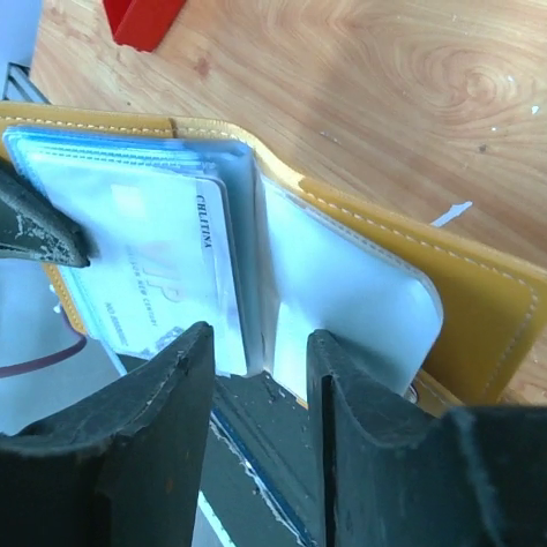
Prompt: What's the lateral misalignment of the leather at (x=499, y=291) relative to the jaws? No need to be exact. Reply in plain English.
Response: To line the gripper up with the leather at (x=499, y=291), it needs to move 5 cm right.

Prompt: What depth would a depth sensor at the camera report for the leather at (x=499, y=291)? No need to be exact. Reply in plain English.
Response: Seen from the camera, the leather at (x=499, y=291) lies at a depth of 11 cm.

